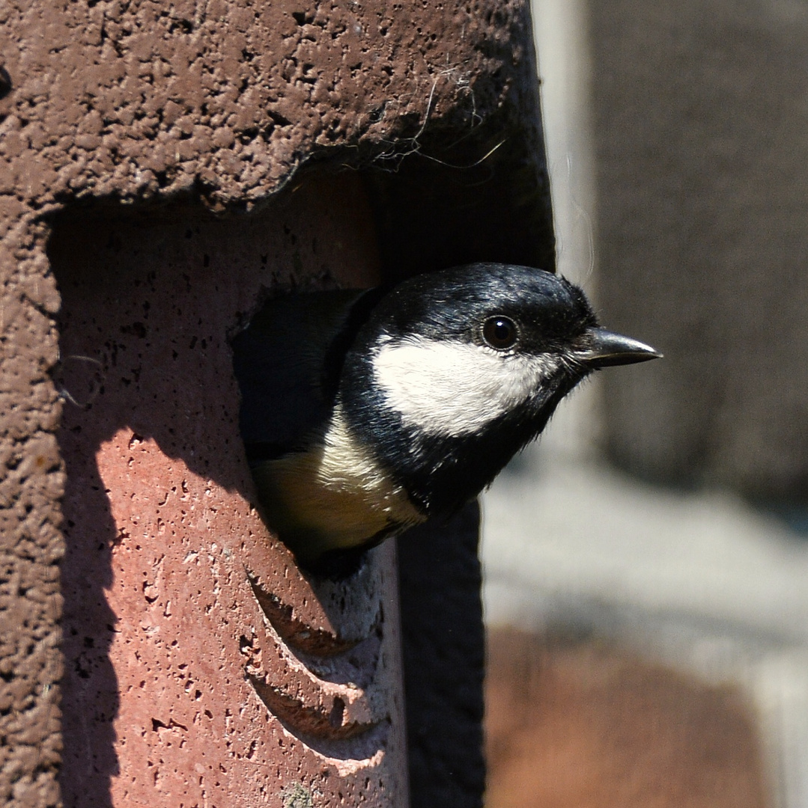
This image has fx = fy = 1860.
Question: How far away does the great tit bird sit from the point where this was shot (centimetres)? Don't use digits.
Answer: twenty-one centimetres

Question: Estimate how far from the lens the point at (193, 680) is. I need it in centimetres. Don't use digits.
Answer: eighteen centimetres

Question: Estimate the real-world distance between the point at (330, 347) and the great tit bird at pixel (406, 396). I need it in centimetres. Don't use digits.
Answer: one centimetre

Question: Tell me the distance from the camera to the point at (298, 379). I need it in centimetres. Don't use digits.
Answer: twenty-one centimetres

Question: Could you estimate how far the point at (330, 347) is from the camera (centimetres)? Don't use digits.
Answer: twenty-two centimetres

